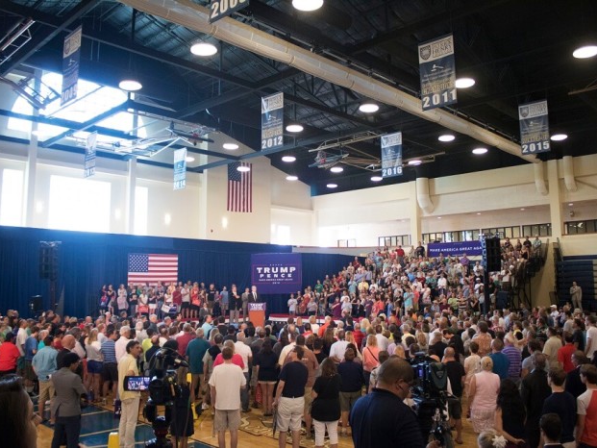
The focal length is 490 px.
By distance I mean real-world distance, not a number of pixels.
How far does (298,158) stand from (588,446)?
2571cm

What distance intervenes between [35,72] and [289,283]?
12.1 meters

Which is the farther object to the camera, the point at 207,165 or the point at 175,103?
the point at 207,165

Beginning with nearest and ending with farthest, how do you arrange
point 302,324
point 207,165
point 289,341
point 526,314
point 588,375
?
1. point 588,375
2. point 289,341
3. point 302,324
4. point 526,314
5. point 207,165

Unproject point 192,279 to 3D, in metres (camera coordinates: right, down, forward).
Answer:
(-5.34, 2.79, 24.88)

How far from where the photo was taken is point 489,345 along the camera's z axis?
27.1 feet

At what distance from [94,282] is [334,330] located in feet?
49.5

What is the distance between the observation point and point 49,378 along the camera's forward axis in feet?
26.5

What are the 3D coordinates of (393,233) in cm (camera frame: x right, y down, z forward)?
(596, 57, 3099)

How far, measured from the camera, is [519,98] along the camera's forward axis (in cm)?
1824

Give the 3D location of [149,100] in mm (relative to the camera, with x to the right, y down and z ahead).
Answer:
(-6276, -5201, 20742)

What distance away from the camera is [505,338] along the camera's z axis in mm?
8509

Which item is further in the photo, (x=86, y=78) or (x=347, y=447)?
(x=86, y=78)

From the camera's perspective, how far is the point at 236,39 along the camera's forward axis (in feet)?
33.6

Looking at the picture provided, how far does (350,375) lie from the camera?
757cm

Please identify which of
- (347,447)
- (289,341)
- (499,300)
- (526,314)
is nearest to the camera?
(347,447)

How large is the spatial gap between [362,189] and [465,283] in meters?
11.8

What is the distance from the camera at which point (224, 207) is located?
88.3 ft

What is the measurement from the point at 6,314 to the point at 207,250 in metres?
9.42

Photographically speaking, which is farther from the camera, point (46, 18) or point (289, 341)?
point (46, 18)

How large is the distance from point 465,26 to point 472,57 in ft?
3.41

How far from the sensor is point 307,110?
71.4 feet

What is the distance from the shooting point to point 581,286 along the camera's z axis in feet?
70.1
